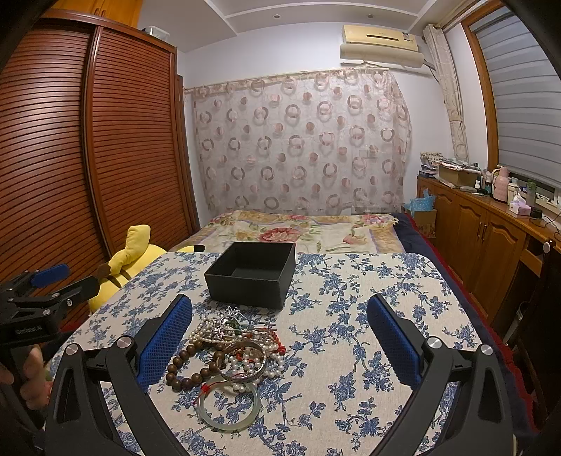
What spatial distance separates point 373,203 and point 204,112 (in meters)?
2.092

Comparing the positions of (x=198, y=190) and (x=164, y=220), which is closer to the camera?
(x=164, y=220)

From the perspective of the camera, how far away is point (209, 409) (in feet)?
0.561

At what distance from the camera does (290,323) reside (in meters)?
0.296

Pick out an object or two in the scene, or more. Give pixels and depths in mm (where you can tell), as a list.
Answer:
- pale jade bangle [230,403]
- blue-flowered tablecloth [351,316]: 293 mm
- metal bangle [245,361]

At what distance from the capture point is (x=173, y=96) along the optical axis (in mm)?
1103

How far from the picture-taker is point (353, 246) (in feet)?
3.606

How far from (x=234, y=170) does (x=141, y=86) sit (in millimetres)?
1449

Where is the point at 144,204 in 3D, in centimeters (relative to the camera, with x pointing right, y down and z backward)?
(-74.3, -17.8, -101.7)

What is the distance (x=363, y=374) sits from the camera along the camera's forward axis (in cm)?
19.8

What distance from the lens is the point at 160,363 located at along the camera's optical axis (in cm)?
7.0

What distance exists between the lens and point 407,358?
61 mm

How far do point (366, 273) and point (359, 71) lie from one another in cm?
219.8

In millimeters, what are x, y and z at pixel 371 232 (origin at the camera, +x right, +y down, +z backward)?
(548, -26, -1214)

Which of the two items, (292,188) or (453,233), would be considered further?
(292,188)

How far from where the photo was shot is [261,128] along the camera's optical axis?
6.612 ft

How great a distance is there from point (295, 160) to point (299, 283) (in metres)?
1.910

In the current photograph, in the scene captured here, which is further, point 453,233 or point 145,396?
point 453,233
